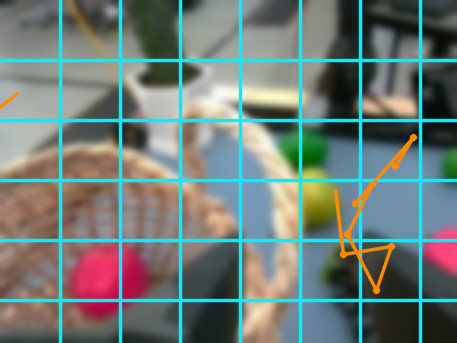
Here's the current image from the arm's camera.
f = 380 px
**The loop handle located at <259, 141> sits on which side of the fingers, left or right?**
left

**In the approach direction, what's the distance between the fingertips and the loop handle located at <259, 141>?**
6 cm

